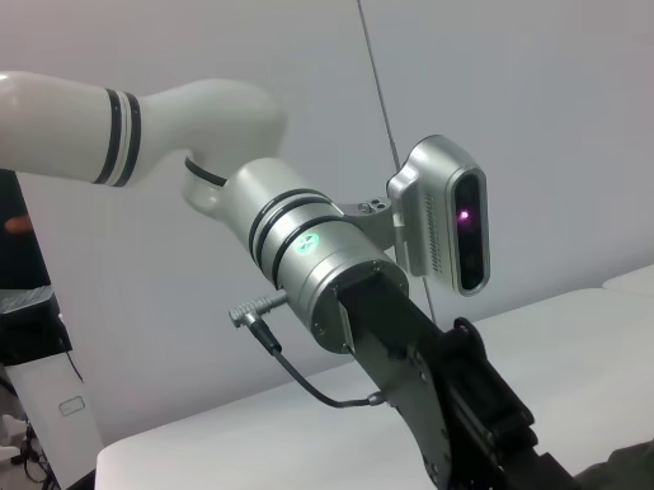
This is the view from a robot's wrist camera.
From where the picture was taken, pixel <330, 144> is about 35 inches away.
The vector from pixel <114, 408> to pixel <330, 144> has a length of 15 inches.
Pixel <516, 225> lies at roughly 37 inches from the camera.
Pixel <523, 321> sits 34 inches from the camera.
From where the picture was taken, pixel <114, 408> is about 34 inches away.
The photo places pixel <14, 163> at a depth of 19 inches.
